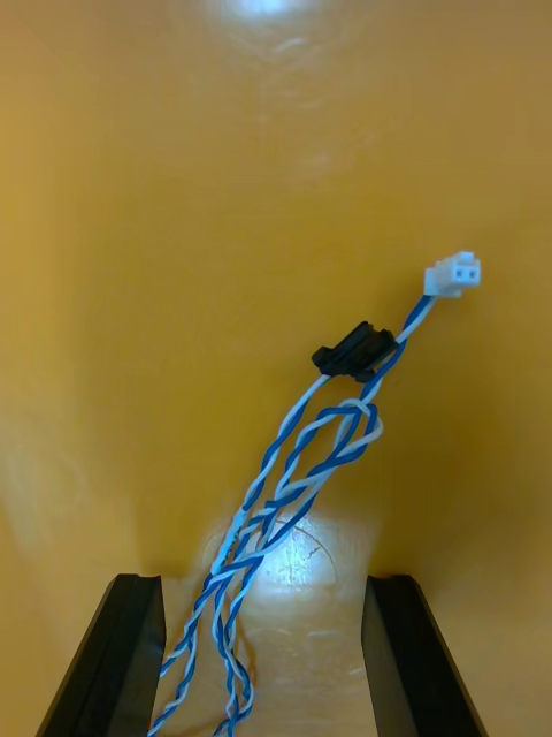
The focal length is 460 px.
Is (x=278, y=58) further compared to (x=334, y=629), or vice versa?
(x=334, y=629)

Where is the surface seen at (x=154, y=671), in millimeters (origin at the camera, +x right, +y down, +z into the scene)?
(-24, 66, 97)

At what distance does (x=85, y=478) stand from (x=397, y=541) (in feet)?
0.234

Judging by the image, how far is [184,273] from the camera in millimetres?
85

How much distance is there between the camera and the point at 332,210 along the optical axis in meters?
0.077

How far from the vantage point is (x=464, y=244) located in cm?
7.6

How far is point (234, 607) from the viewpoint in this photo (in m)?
0.109

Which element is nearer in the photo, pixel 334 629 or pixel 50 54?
pixel 50 54

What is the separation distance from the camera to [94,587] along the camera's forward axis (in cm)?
11.6

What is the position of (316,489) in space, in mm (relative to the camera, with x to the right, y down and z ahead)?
(10, 25, 94)

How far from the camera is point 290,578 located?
0.341 feet

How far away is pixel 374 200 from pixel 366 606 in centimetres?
8.5

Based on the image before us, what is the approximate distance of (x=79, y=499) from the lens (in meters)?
0.107

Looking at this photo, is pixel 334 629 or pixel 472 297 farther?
pixel 334 629

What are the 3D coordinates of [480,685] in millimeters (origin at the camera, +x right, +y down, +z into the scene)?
(50, 74, 105)

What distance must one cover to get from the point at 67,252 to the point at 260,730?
13.2cm

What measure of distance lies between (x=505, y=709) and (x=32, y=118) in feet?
0.529

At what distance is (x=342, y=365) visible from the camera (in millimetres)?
77

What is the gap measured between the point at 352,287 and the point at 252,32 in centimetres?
4.4

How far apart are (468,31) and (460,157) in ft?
0.056

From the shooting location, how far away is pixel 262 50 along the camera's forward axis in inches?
2.81
